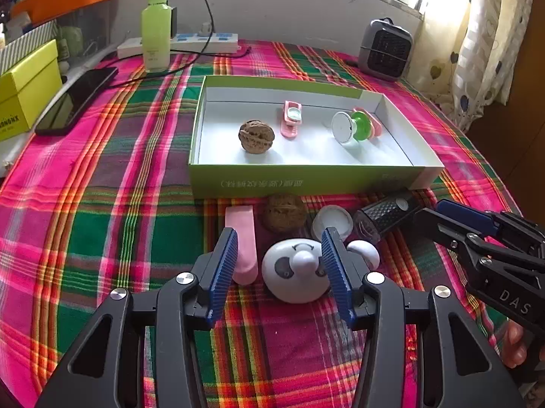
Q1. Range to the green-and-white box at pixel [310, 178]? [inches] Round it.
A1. ~7 in.

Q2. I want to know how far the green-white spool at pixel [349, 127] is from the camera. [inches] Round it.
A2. ~9 in.

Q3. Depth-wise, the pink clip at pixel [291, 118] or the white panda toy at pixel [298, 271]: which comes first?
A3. The white panda toy.

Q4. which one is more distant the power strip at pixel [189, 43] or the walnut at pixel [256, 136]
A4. The power strip.

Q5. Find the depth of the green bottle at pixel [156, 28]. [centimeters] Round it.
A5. ~26 cm.

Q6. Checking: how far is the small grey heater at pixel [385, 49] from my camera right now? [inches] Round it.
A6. ~16 in.

